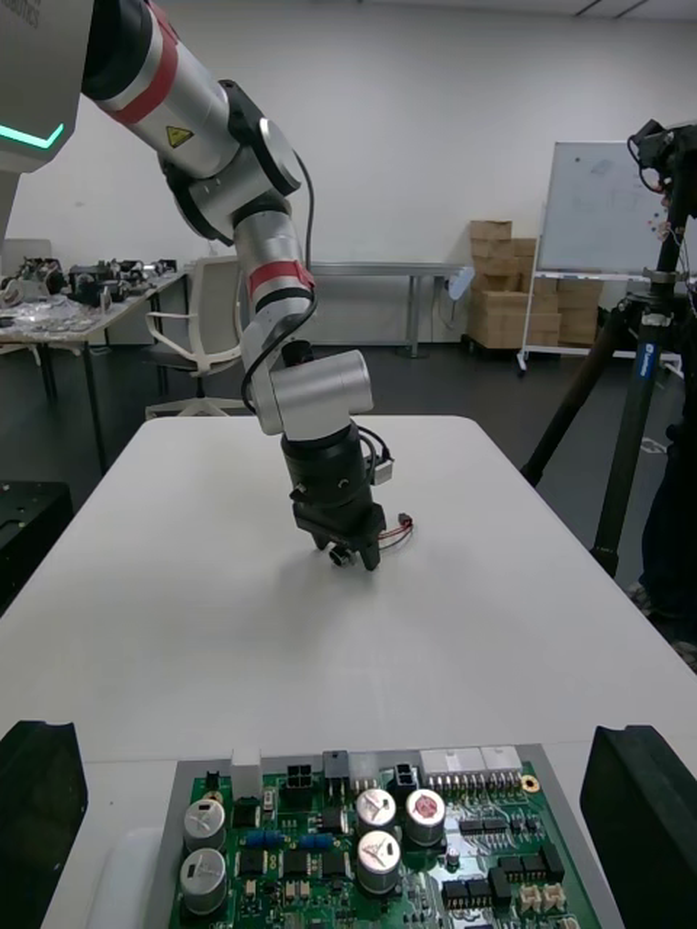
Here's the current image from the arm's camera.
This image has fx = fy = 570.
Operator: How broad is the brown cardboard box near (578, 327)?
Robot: About 31.2 centimetres, judging by the image.
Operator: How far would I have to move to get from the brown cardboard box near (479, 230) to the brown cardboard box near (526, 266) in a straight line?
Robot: The distance is about 52.2 centimetres.
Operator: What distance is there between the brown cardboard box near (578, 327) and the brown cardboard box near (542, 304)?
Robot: Looks like 43.5 centimetres.
